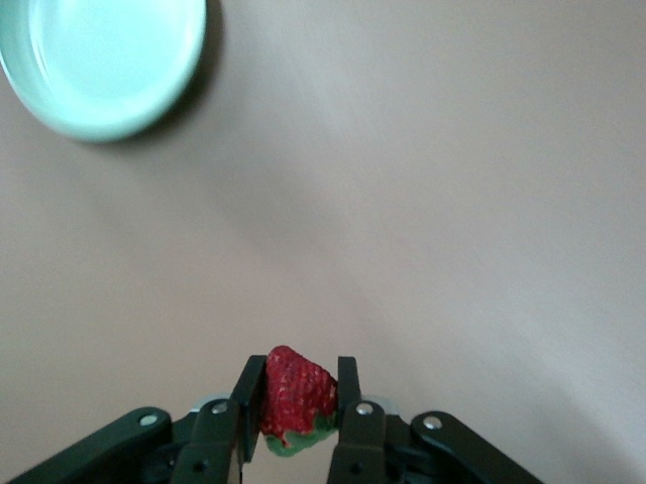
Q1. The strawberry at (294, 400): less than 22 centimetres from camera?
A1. Yes

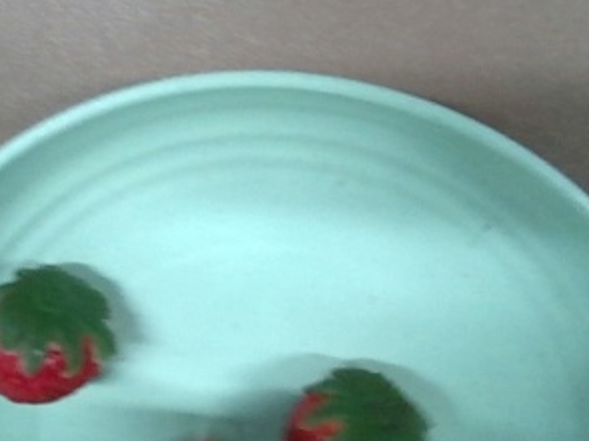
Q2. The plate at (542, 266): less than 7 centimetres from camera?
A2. No

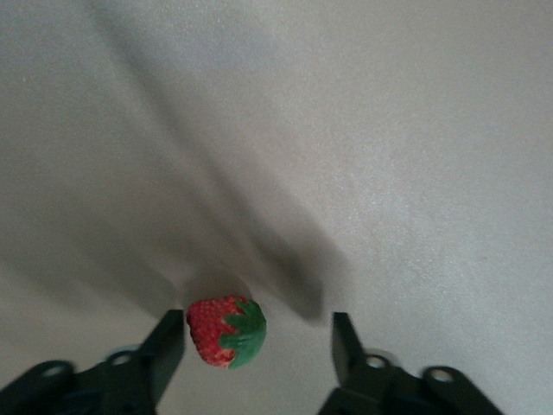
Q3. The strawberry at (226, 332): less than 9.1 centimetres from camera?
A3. No

